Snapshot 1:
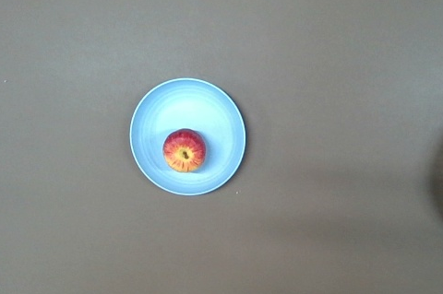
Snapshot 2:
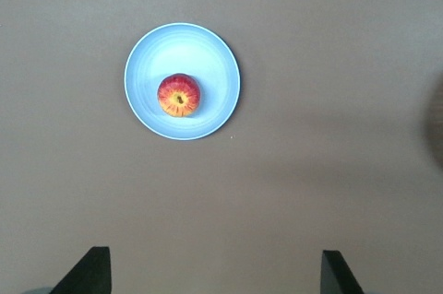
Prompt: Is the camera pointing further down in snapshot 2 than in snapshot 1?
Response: Yes.

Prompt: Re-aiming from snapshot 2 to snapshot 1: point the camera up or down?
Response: Up.

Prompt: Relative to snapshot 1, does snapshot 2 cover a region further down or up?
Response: Down.

